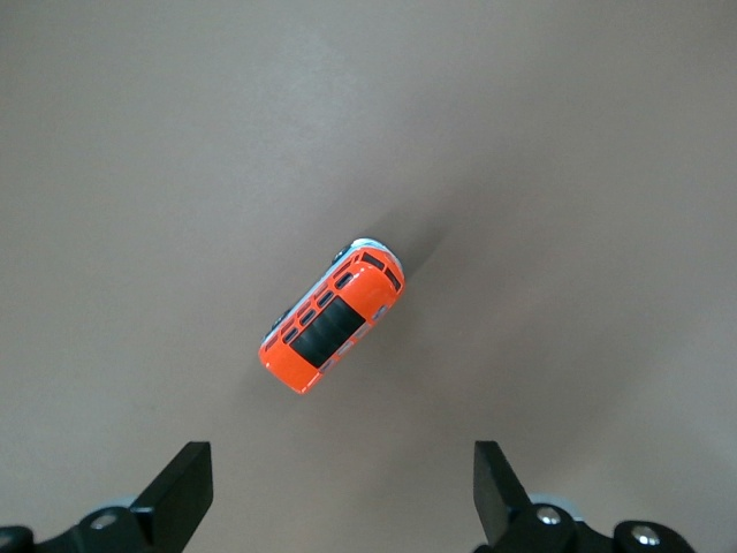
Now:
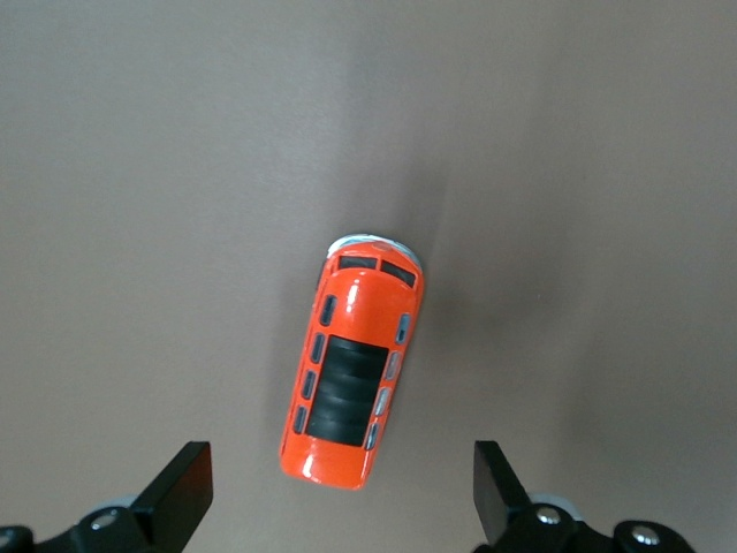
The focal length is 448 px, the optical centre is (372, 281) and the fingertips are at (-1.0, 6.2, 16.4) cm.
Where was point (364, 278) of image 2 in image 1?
[372, 272]
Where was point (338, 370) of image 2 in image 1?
[331, 318]
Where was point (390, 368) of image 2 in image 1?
[360, 331]
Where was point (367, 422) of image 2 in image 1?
[330, 356]
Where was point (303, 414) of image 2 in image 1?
[294, 332]
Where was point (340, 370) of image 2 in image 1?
[331, 318]
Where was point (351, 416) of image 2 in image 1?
[323, 348]
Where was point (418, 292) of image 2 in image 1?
[398, 296]
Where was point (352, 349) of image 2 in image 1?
[346, 310]
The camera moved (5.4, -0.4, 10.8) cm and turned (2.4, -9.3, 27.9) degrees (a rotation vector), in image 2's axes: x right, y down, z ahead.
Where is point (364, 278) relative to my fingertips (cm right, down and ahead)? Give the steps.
Same point in image 1: (372, 272)
Lens distortion: small
Without the rotation = (372, 272) rotated by (-2.4, 9.3, -27.9) degrees = (443, 274)
Shift in x = 443 − 364 = 79 px
Pixels from centre = 443 − 372 = 71 px
Depth = (focal length × move right − pixels from centre × move ahead) ÷ shift = (448 × 5.4 − 71 × 10.8) ÷ 79 = (2419.2 − 766.8) ÷ 79 = 1652.4 ÷ 79 = 20.9 cm
Right of the camera = (x − centre x) × depth ÷ focal length = (364 − 372) × 20.9 ÷ 448 = -0.4 cm
Down from the camera = (y − centre y) × depth ÷ focal length = (278 − 281) × 20.9 ÷ 448 = -0.1 cm
From the fingertips = (right, down, depth) − fingertips = (-0.4, -0.1, 20.9) − (-1.0, 6.2, 16.4) = (0.6, -6.3, 4.5) cm
Between the fingers? no
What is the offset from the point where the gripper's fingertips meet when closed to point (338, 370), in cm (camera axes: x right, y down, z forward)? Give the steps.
Same point in image 1: (331, 318)
Lens distortion: small
Without the rotation = (331, 318) rotated by (-2.4, 9.3, -27.9) degrees = (428, 334)
Shift in x = 428 − 338 = 90 px
Pixels from centre = 428 − 372 = 56 px
Depth = (focal length × move right − pixels from centre × move ahead) ÷ shift = (448 × 5.4 − 56 × 10.8) ÷ 90 = (2419.2 − 604.8) ÷ 90 = 1814.4 ÷ 90 = 20.2 cm
Right of the camera = (x − centre x) × depth ÷ focal length = (338 − 372) × 20.2 ÷ 448 = -1.5 cm
Down from the camera = (y − centre y) × depth ÷ focal length = (370 − 281) × 20.2 ÷ 448 = 4.0 cm
From the fingertips = (right, down, depth) − fingertips = (-1.5, 4.0, 20.2) − (-1.0, 6.2, 16.4) = (-0.5, -2.2, 3.8) cm
Between the fingers? no
